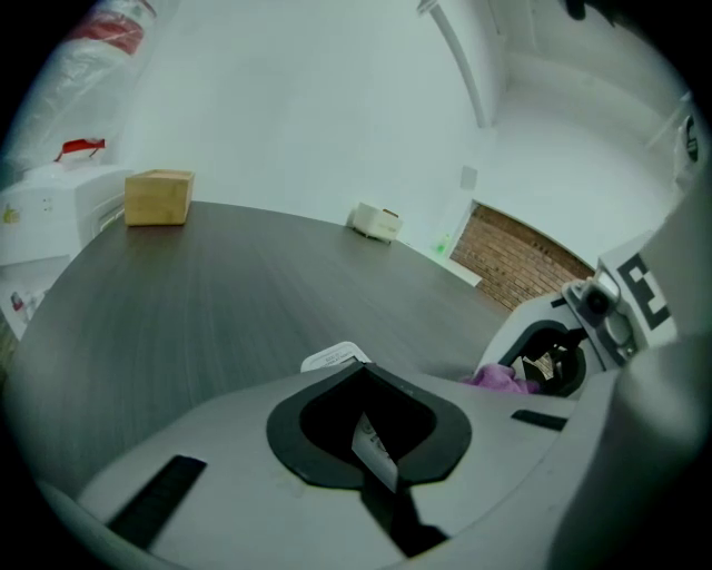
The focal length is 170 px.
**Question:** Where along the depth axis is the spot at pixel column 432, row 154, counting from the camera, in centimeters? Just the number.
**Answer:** 84.5

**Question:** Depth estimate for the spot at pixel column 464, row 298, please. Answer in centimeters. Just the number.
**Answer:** 47.7

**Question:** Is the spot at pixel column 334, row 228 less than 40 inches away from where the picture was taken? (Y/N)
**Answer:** Y

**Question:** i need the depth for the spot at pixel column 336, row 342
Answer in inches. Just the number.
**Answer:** 6.1

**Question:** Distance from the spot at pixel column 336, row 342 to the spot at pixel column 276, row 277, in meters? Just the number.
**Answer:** 0.119

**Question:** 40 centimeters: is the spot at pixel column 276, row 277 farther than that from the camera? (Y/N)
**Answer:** N

